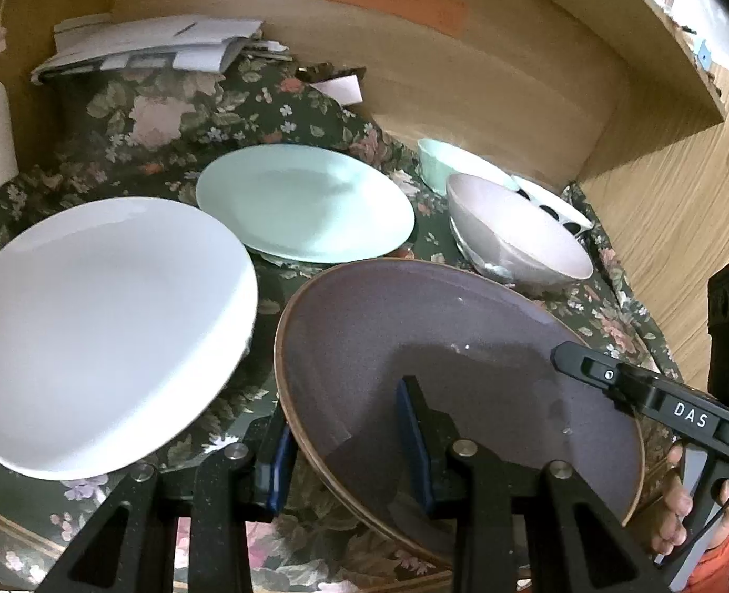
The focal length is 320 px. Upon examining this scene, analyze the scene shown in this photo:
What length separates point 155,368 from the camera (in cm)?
12.1

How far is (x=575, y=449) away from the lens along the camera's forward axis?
0.131 meters

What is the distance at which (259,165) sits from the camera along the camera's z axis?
0.898 ft

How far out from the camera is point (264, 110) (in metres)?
0.243

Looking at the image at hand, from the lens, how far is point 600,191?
40.7cm

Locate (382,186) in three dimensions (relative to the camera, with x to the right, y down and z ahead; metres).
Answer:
(0.017, -0.104, 0.294)

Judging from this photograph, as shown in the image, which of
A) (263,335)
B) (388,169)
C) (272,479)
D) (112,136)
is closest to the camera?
(272,479)

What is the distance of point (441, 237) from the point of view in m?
0.286

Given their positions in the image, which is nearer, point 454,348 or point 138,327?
point 138,327

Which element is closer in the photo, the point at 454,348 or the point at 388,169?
the point at 454,348

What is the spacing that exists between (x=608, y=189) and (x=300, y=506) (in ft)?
1.868

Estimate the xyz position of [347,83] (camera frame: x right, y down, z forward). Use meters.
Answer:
(-0.015, -0.224, 0.287)

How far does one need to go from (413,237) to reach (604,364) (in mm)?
179

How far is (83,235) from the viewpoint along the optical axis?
14.9 cm

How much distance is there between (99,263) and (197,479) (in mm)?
163

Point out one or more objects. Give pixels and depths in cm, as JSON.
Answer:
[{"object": "white plate", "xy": [99, 335], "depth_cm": 12.1}, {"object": "mint plate", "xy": [304, 204], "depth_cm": 25.7}, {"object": "purple plate", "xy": [457, 362], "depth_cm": 16.6}]

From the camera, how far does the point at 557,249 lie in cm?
28.0

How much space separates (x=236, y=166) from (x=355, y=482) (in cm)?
26.4
